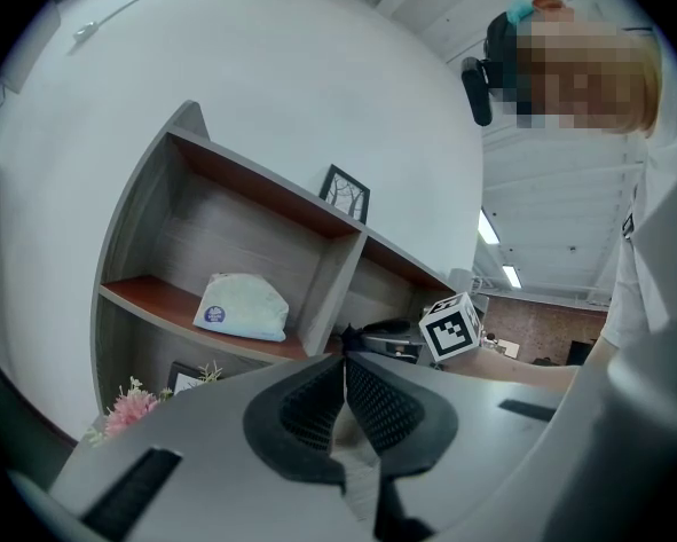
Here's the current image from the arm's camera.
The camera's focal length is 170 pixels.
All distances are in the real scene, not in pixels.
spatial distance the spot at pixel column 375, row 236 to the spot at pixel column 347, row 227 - 4.5 cm
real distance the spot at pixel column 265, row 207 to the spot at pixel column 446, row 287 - 43.4 cm
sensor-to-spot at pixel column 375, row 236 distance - 25.8 cm
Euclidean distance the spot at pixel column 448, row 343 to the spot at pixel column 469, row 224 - 64.3 cm
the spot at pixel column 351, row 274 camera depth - 25.1 cm
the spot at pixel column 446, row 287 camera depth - 36.9 cm
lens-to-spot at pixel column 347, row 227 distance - 25.7 cm
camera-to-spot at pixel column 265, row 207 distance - 30.7 cm
